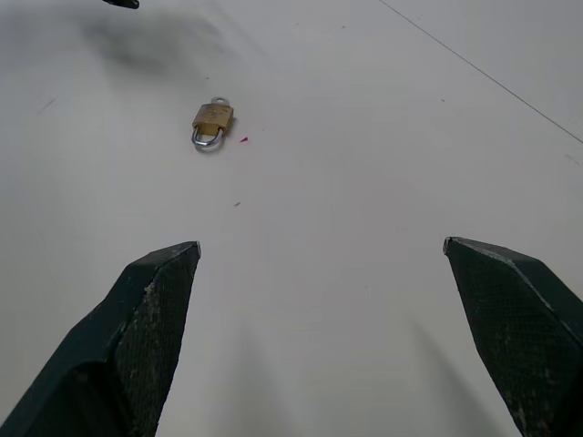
The surface at 167,327 lies at roughly 3.0 inches from the camera.
Of the surface at 123,48 and the surface at 197,132, the lower depth value goes to the surface at 197,132.
Comparing the surface at 505,292 with the surface at 566,116, the object at greater depth is the surface at 566,116.
The estimated distance from the surface at 123,48 to the surface at 566,116 is 13.6 inches.
The photo places the surface at 388,17 at a depth of 13.6 inches.
